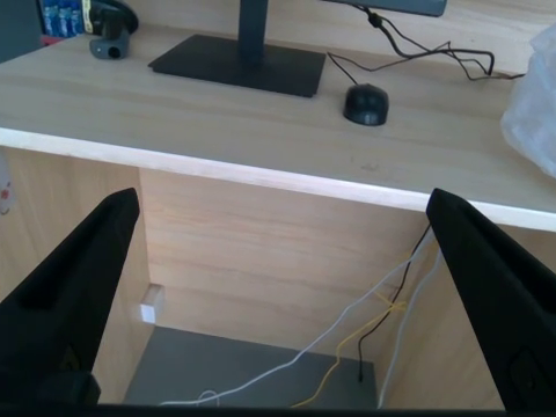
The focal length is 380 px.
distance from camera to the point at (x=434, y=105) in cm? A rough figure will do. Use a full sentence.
The depth of the point at (x=434, y=105) is 51 centimetres.

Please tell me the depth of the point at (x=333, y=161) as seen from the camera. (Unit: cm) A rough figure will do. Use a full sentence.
From the viewpoint of this photo, the point at (x=333, y=161) is 36 centimetres away.

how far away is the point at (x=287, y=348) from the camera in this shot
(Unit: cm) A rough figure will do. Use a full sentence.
The point at (x=287, y=348) has a depth from the camera of 117 centimetres.

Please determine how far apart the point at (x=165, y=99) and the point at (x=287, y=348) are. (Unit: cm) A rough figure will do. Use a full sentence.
The point at (x=287, y=348) lies at a distance from the point at (x=165, y=99) of about 95 centimetres.

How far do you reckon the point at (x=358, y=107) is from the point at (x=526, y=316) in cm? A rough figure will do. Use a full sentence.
The 3D distance between the point at (x=358, y=107) and the point at (x=526, y=316) comes to 37 centimetres.

